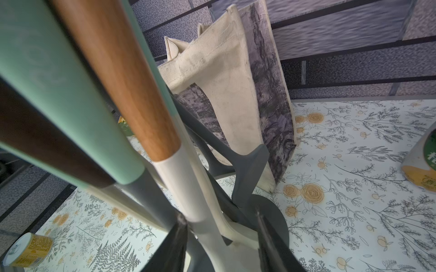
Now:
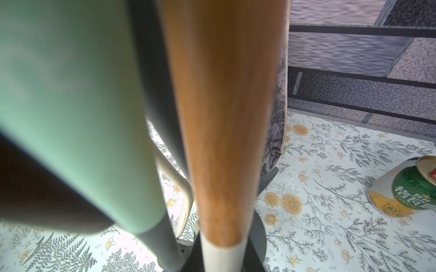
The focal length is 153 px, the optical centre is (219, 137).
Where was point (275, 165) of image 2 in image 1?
[291, 157]
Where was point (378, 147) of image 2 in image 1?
[412, 117]
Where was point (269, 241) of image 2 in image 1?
[292, 233]
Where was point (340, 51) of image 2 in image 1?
[339, 29]
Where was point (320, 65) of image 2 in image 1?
[321, 48]
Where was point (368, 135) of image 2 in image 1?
[397, 107]
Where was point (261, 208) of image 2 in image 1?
[281, 201]
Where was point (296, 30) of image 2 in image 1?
[288, 23]
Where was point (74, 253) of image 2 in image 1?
[123, 256]
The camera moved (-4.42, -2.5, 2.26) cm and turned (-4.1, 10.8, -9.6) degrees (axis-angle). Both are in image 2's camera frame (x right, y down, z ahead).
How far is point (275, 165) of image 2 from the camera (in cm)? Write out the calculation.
Same point in image 1: (291, 157)
Lens distortion: small
Corrected for the turn = (291, 157) rotated by (4.1, -10.8, 9.6) degrees = (255, 154)
Shift in x = 255 - 275 = -20 px
Pixels from centre = 255 - 219 = 36 px
Depth = (focal length × move right - pixels from centre × move ahead) / shift = (153 × (-4.42) - 36 × 2.26) / (-20) = (-676.26 - 81.36) / (-20) = -757.62 / (-20) = 37.9 cm
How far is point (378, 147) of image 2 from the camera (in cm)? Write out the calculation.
Same point in image 1: (412, 117)
Lens distortion: small
Corrected for the turn = (412, 117) rotated by (4.1, -10.8, 9.6) degrees = (353, 135)
Shift in x = 353 - 378 = -25 px
Pixels from centre = 353 - 219 = 134 px
Depth = (focal length × move right - pixels from centre × move ahead) / shift = (153 × (-4.42) - 134 × 2.26) / (-25) = (-676.26 - 302.84) / (-25) = -979.1 / (-25) = 39.2 cm
